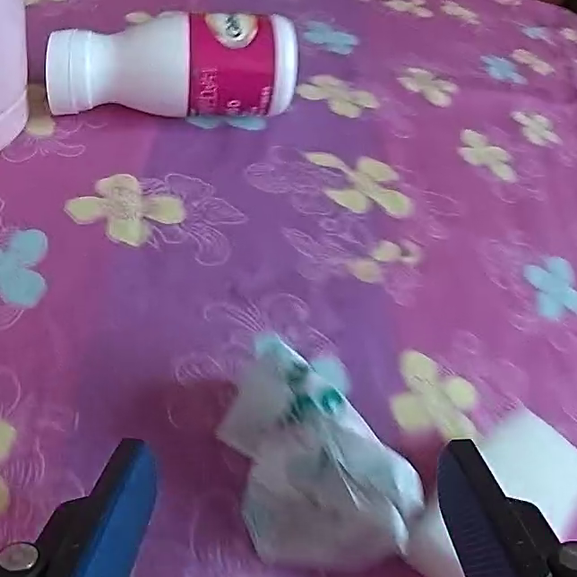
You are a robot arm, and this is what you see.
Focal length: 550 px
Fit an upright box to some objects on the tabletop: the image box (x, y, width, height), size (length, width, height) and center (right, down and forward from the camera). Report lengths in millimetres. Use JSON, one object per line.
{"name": "crumpled white plastic bag", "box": [217, 336, 207, 235], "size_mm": [69, 47, 43], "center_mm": [8, 45, 149]}

